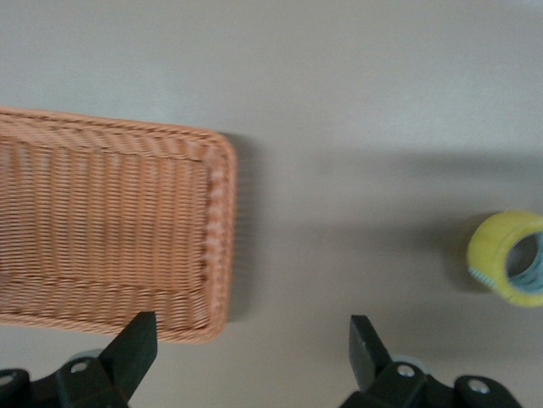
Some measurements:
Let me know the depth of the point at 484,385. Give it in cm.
9.5 centimetres
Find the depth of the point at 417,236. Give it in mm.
424 millimetres
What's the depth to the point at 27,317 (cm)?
37.9 centimetres
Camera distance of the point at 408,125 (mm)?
398 millimetres
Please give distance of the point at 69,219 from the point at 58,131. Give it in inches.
4.7 inches
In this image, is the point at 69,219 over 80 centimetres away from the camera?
Nope
